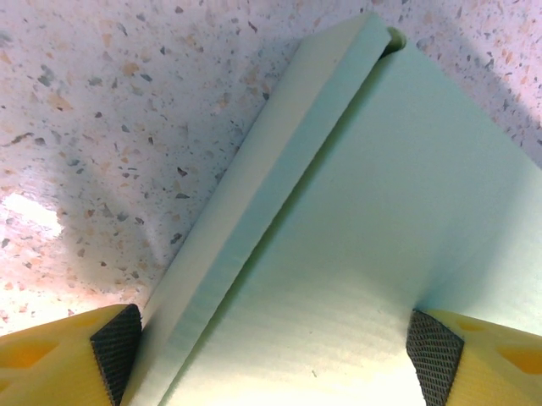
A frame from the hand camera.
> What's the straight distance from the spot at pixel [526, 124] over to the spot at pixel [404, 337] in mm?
92 millimetres
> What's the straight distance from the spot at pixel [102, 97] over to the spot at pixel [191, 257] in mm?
47 millimetres
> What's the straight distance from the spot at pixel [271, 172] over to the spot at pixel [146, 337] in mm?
59 millimetres
